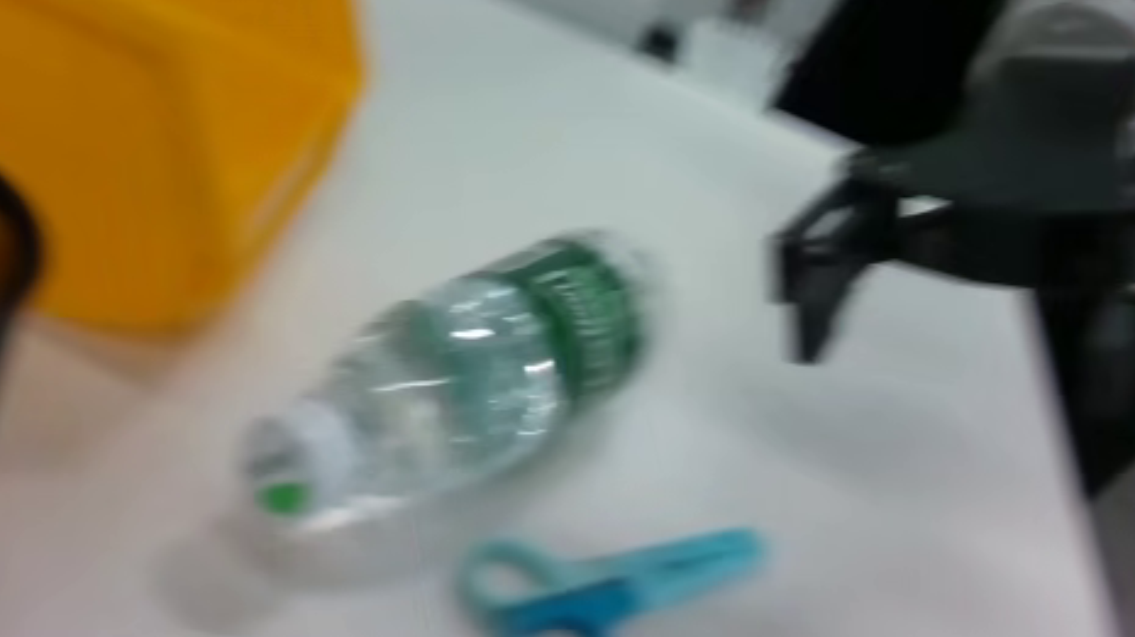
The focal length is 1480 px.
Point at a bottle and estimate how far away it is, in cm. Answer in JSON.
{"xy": [467, 379], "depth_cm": 43.6}
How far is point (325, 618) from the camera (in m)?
0.40
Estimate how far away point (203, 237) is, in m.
0.43
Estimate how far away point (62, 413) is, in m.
0.43
